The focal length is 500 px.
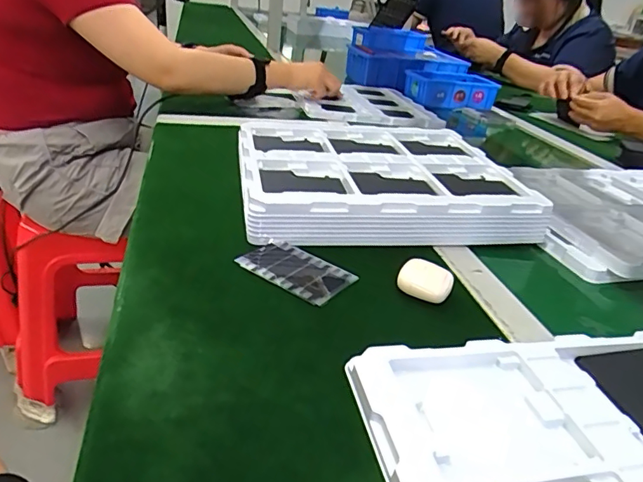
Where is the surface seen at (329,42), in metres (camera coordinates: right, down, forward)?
(0.038, -0.905, 2.290)

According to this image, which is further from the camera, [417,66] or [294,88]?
[417,66]

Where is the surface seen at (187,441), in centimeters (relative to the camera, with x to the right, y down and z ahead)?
(-7.6, 11.4, 28.5)

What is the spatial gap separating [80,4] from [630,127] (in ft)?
3.883

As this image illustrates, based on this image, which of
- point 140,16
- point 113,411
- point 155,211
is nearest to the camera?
point 113,411

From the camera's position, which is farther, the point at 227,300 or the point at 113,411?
the point at 227,300

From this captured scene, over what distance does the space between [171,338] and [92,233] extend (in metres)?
0.740

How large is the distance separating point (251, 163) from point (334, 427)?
1.160ft

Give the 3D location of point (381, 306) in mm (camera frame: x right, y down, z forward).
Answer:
(52, 57, 436)

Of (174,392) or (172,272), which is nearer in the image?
(174,392)

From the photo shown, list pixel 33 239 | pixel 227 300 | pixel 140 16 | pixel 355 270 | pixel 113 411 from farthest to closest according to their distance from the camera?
1. pixel 33 239
2. pixel 140 16
3. pixel 355 270
4. pixel 227 300
5. pixel 113 411

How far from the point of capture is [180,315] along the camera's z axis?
0.389 metres

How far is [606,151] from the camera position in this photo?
108.4 centimetres

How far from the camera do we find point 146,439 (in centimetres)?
28.0

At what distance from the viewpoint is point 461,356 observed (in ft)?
1.225

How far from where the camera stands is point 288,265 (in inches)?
18.51

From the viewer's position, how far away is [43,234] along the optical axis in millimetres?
1045

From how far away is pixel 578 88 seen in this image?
1.378m

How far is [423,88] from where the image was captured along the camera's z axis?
3.965 ft

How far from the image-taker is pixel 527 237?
0.572m

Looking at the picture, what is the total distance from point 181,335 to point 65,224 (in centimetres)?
76.2

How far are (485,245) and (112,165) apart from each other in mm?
771

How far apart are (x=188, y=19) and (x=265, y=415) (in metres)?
2.712
